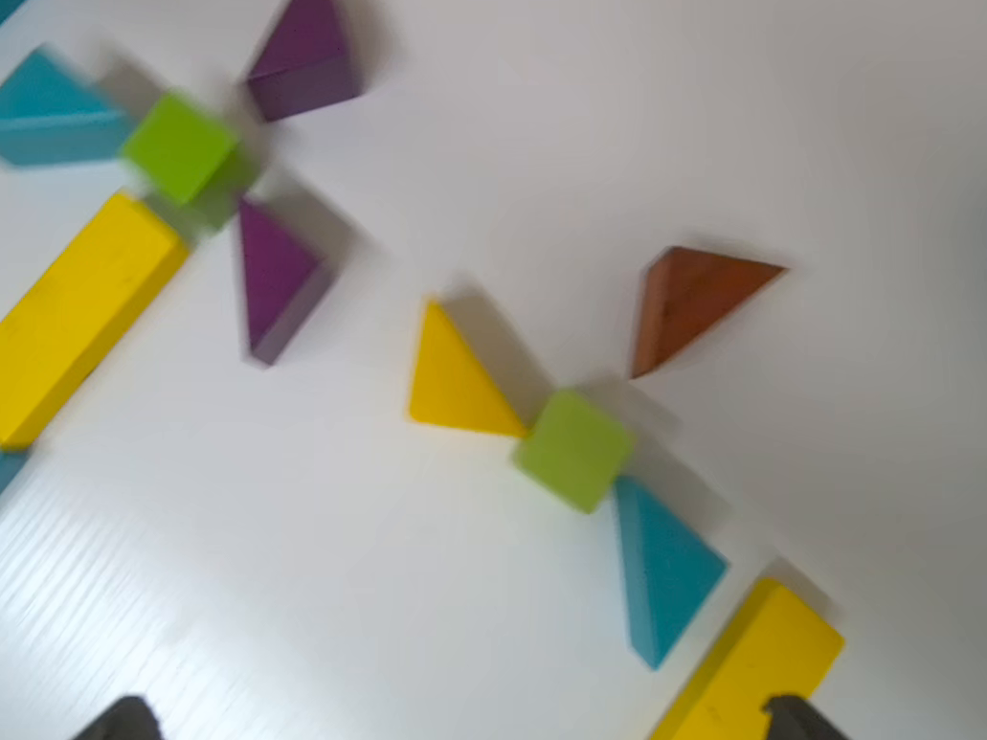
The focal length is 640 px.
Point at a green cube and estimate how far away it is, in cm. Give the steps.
Position in the image: (573, 453)
Opposite edges: (537, 422), (615, 478)
Size in pixels = √((615 - 537)² + (478 - 422)²) = 96 px
Physical size ≈ 3.1 cm
Distance = focal length · physical size / size in pixels = 640 · 3.1 / 96 = 20.7 cm
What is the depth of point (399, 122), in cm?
25.8
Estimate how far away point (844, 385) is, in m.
0.252
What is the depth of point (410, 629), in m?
0.234
